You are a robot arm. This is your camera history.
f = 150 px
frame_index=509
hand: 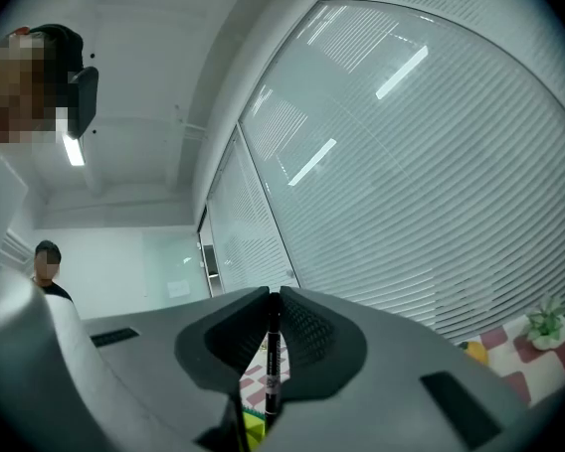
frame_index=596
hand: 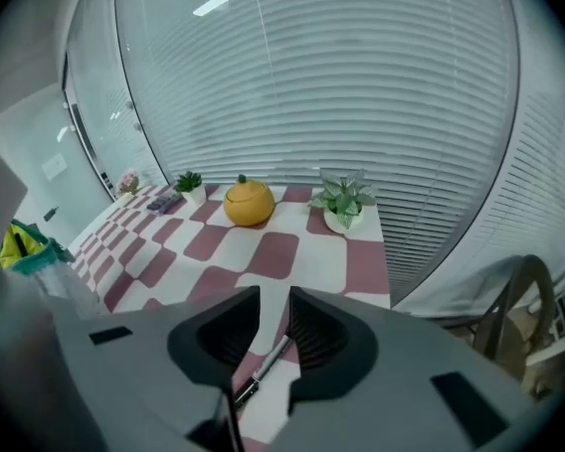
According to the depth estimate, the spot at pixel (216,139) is 357 millimeters from the camera.
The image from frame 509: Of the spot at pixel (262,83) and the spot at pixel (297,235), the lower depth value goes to the spot at pixel (297,235).
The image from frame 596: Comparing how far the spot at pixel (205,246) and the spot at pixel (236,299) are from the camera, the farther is the spot at pixel (205,246).
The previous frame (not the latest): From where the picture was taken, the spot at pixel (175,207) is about 2190 millimeters away.
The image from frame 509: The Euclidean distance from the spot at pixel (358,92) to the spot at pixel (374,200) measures 380 millimeters.
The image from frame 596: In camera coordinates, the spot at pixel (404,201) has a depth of 301 millimeters.
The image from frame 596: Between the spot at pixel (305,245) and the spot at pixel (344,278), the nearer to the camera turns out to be the spot at pixel (344,278).
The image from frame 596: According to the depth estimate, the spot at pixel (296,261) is 208 millimeters from the camera.
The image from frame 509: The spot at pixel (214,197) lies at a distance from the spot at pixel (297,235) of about 1300 millimeters.
